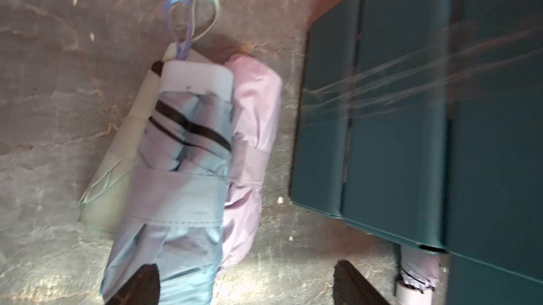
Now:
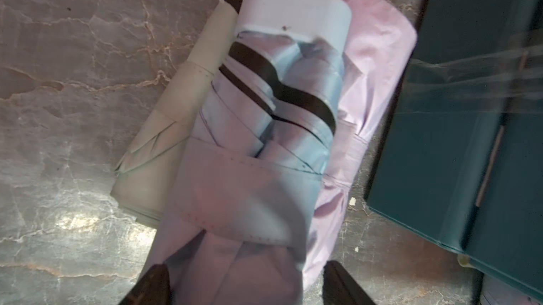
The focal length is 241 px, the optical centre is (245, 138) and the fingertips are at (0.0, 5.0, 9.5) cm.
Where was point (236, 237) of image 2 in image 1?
[166, 224]
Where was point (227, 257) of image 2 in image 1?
[161, 238]
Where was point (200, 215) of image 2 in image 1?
[142, 215]
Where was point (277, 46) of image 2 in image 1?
[184, 99]
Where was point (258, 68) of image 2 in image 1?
[171, 115]
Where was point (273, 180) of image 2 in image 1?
[188, 183]
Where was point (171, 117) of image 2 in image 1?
[120, 156]
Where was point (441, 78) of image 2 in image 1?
[317, 99]
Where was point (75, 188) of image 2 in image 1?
[48, 224]
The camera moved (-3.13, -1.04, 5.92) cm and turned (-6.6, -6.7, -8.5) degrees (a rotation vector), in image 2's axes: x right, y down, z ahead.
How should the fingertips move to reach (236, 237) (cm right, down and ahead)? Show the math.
Same point in image 1: (166, 224)
Lens distortion: small
Corrected for the turn = (166, 224) rotated by (6.6, 6.7, 8.5) degrees = (189, 182)
Shift in y = 182 - 237 = -55 px
Pixels from centre = 182 - 138 = 44 px
Depth = (focal length × move down - pixels from centre × move ahead) / shift = (241 × (-1.04) - 44 × 5.92) / (-55) = (-250.64 - 260.48) / (-55) = -511.12 / (-55) = 9.3 cm
Right of the camera ≈ -0.3 cm
Down from the camera ≈ 3.6 cm
Offset = (right, down, depth) - fingertips = (-0.3, 3.6, 9.3) - (0.0, 5.0, 9.5) = (-0.3, -1.4, -0.2) cm
Would closing now pinch that exact spot? maybe
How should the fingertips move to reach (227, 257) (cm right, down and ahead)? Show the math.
Same point in image 1: (161, 238)
Lens distortion: small
Corrected for the turn = (161, 238) rotated by (6.6, 6.7, 8.5) degrees = (183, 194)
Shift in y = 194 - 257 = -63 px
Pixels from centre = 194 - 138 = 56 px
Depth = (focal length × move down - pixels from centre × move ahead) / shift = (241 × (-1.04) - 56 × 5.92) / (-63) = (-250.64 - 331.52) / (-63) = -582.16 / (-63) = 9.2 cm
Right of the camera ≈ -0.7 cm
Down from the camera ≈ 4.3 cm
Offset = (right, down, depth) - fingertips = (-0.7, 4.3, 9.2) - (0.0, 5.0, 9.5) = (-0.7, -0.7, -0.3) cm
Would closing now pinch that exact spot? yes
